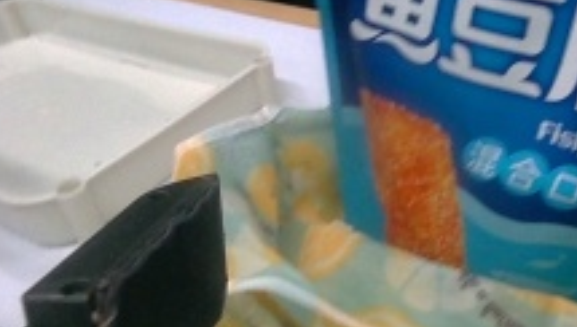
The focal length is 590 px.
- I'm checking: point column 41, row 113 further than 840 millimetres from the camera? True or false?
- False
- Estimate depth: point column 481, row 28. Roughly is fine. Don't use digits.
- One hundred eighty-eight millimetres
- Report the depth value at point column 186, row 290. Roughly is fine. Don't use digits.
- Eighty-four millimetres
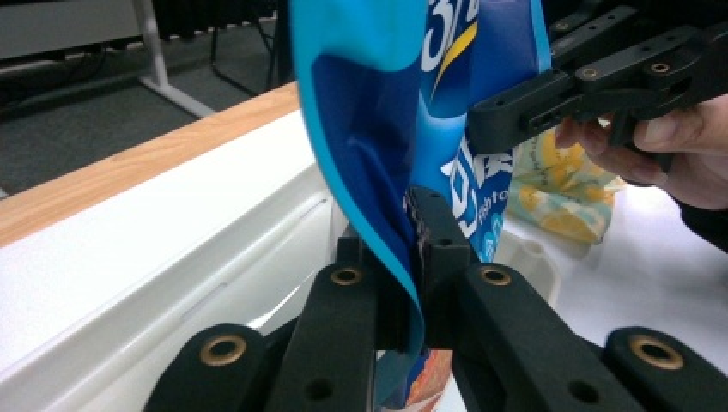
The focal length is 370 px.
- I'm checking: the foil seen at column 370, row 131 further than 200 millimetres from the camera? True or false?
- False
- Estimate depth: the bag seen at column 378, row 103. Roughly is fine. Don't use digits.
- Seventy-three millimetres
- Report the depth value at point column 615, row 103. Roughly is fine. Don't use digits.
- One hundred forty-seven millimetres
